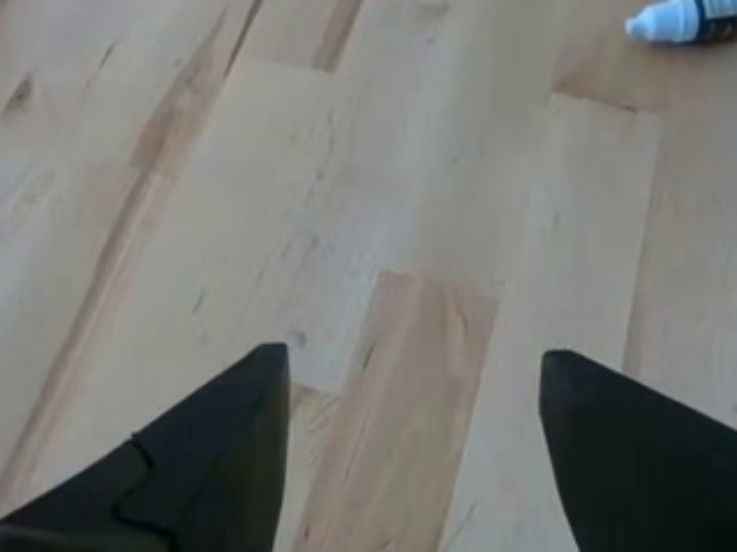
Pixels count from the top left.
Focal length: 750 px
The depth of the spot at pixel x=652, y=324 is 25.6 centimetres.
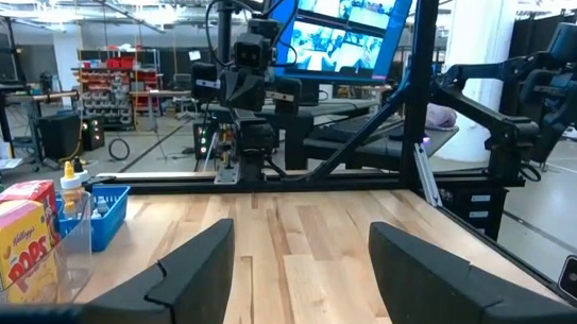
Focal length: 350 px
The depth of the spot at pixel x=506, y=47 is 263.6 centimetres.
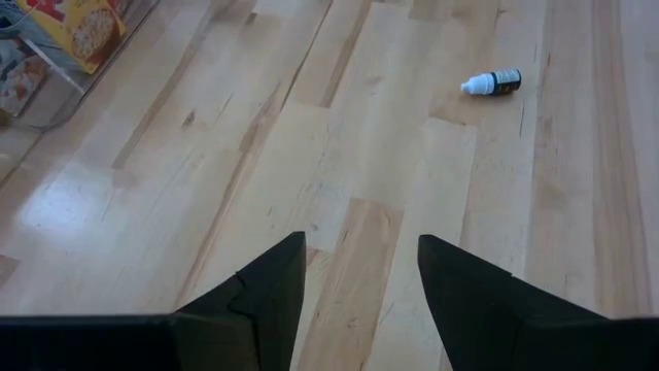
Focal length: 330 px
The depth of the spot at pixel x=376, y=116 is 29.9 centimetres.
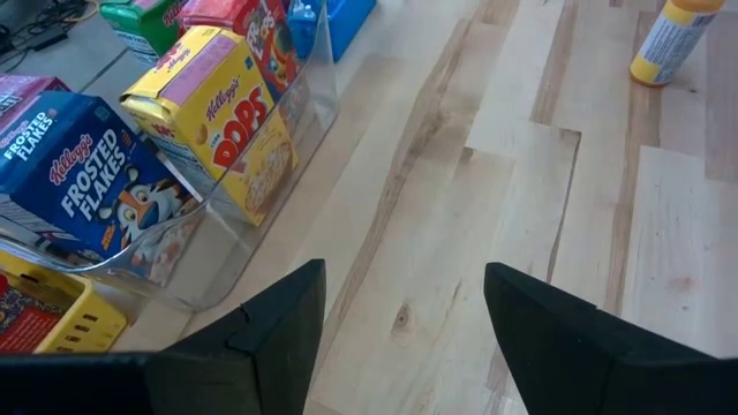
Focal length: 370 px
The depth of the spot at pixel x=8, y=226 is 20.0 centimetres.
